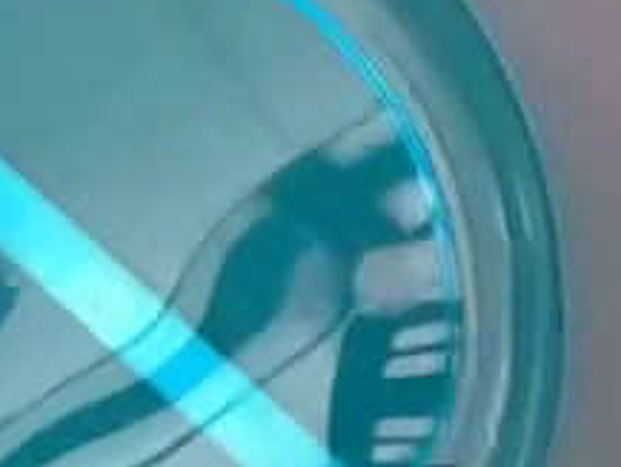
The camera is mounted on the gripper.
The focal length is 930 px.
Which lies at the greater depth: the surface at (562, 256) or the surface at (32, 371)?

the surface at (32, 371)

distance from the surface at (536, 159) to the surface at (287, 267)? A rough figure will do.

4 cm

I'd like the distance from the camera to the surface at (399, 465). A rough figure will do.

15 cm

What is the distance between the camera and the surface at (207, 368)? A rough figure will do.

16 cm

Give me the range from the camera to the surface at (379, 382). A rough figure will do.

15 cm

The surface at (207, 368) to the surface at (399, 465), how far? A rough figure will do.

4 cm

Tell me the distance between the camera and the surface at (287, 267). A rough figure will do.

15 cm

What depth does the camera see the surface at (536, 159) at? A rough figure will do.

14 cm

